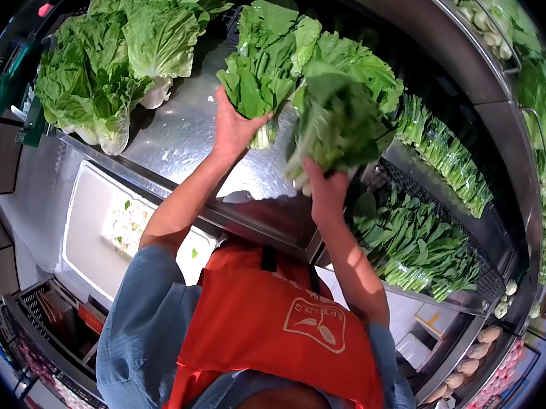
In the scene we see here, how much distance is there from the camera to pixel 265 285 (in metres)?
0.260

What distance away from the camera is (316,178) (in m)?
0.322

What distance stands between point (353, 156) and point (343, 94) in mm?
103

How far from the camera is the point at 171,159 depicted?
45.2cm

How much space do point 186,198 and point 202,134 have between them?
192mm

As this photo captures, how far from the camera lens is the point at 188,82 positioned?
0.438 m

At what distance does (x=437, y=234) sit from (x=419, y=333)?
289.7 centimetres

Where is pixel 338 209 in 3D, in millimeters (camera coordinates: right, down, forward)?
(107, 8, 330)

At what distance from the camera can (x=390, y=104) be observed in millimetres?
317

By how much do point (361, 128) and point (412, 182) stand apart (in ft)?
1.096

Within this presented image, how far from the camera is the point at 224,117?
0.326 m

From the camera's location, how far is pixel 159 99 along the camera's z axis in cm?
37.9

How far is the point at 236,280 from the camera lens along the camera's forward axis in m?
0.258

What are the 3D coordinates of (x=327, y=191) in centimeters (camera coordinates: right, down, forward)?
(8.7, -2.1, 32.4)

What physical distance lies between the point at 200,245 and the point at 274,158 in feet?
1.063

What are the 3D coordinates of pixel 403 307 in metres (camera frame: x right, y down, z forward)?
(1.476, 1.158, 1.815)

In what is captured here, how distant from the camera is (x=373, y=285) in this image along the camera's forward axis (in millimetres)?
315

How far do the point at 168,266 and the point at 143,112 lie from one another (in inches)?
15.82
